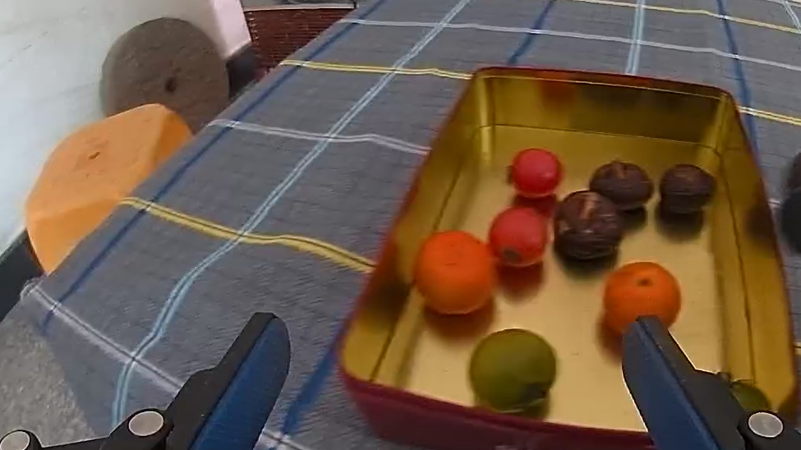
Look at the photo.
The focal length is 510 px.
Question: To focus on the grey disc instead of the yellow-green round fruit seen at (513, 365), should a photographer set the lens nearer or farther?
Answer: farther

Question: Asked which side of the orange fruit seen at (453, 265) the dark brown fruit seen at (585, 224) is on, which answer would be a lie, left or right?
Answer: left

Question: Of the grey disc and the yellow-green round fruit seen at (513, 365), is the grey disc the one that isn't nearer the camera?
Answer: yes

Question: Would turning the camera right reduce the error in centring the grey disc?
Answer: no

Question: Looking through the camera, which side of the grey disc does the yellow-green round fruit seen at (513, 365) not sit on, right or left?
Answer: left

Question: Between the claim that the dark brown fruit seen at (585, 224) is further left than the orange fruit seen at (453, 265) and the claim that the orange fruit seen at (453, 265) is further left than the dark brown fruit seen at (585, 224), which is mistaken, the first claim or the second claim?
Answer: the first claim

